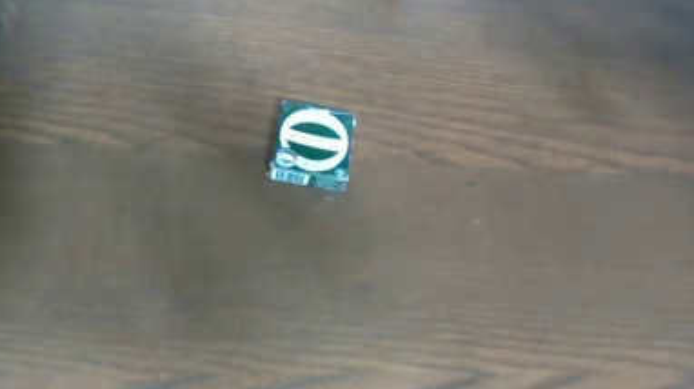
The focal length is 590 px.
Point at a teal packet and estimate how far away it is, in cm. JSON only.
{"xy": [309, 162], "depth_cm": 47.6}
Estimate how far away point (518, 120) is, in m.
0.545
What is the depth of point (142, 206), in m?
0.470
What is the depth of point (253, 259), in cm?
46.8
